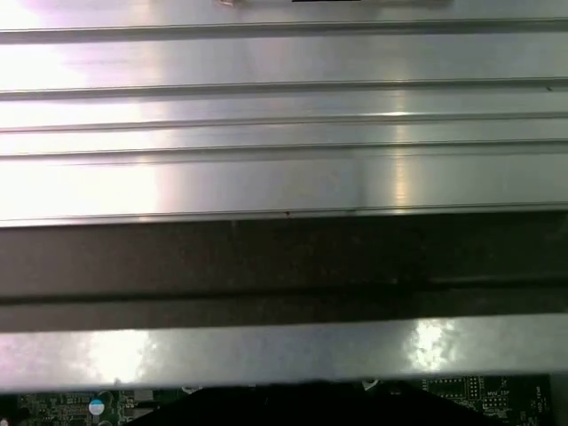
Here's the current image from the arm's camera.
Of the two, the point at (469,382) and the point at (295,103), the farther is the point at (295,103).
The point at (342,51) has a depth from the camera of 8.6 inches.
Between the point at (469,382) and the point at (295,103), the distance is 7.3 inches.
The distance between the lens and the point at (260,176) is 8.3 inches.
In the real scene, the point at (260,176) and the point at (168,140) are separated by 2.4 inches, point to point.
In the real scene, the point at (85,162) and the point at (342,51) are separated by 6.8 inches, point to point.
The camera is separated from the point at (168,140) by 8.4 inches.
